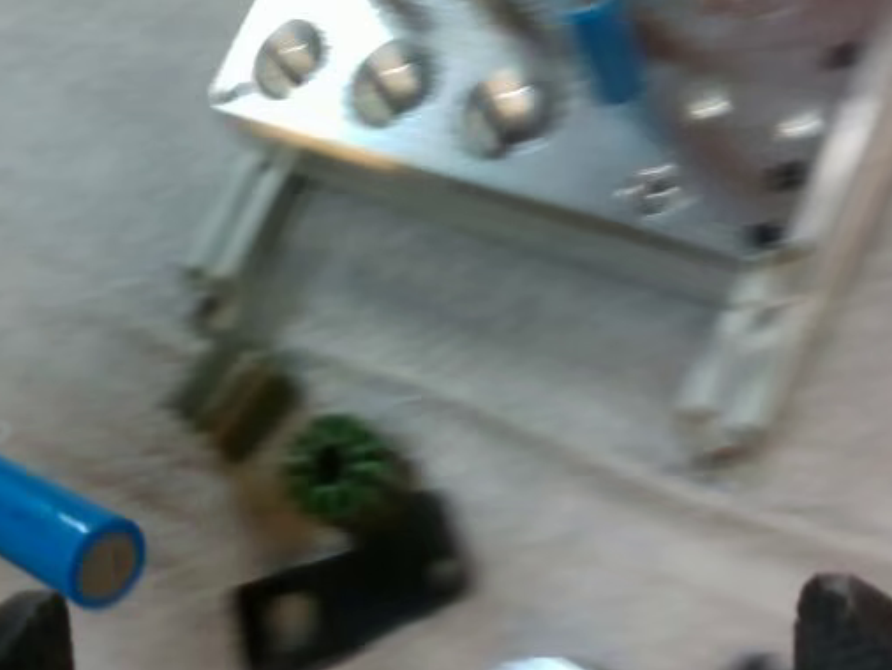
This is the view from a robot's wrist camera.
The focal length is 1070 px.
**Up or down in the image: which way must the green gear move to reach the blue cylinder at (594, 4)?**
up

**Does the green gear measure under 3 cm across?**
no

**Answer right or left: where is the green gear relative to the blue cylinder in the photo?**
left

